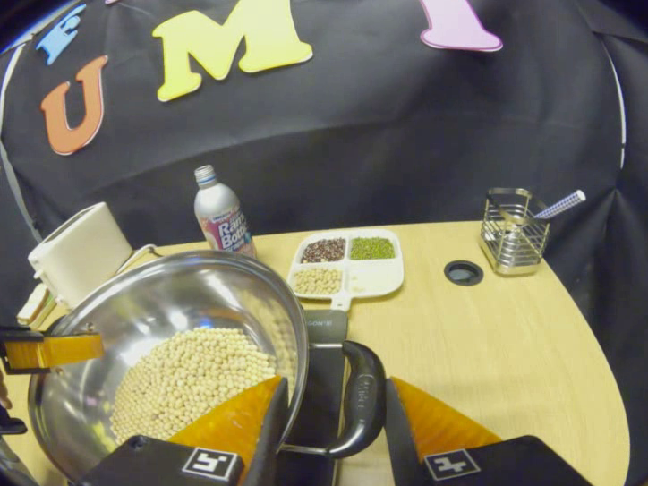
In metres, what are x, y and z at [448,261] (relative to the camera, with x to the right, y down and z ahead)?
(0.175, 0.027, 0.380)

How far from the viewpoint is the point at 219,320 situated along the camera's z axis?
233 mm

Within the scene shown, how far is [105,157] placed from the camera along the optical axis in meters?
0.576

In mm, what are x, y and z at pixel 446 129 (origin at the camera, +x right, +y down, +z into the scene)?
(238, -263, 498)

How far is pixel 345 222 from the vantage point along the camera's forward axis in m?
0.648

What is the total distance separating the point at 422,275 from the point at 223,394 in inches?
11.40

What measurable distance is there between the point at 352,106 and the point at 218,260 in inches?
17.36

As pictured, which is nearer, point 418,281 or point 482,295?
point 482,295

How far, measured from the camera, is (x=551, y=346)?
0.213 m

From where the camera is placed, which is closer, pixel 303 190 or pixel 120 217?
pixel 303 190

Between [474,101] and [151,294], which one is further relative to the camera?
[474,101]

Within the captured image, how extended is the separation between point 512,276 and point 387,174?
0.345m

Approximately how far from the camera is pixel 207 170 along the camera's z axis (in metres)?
0.351

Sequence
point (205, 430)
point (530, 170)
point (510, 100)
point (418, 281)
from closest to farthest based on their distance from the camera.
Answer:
point (205, 430) → point (418, 281) → point (510, 100) → point (530, 170)

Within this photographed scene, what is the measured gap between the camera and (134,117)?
20.90 inches

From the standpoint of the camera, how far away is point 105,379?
18.2 cm

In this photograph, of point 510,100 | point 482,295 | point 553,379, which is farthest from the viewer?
point 510,100

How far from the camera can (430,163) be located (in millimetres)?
543

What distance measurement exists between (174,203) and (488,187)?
73.9 cm

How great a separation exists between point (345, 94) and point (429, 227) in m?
0.329

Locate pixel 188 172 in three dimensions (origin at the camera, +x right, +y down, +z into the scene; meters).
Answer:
(-0.319, -0.196, 0.613)

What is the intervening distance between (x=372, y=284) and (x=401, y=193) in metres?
0.314

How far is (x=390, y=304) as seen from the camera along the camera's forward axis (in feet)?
1.069
